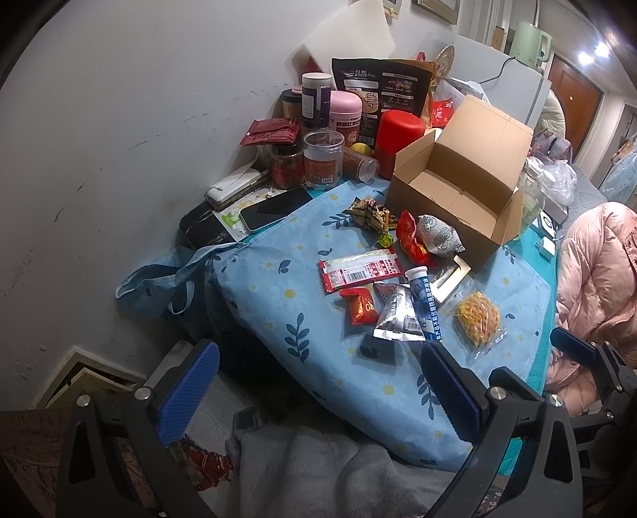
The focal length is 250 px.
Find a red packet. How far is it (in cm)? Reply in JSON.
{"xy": [359, 297], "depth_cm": 33.7}
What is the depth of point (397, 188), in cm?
41.8
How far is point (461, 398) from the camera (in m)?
0.069
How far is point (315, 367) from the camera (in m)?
0.311
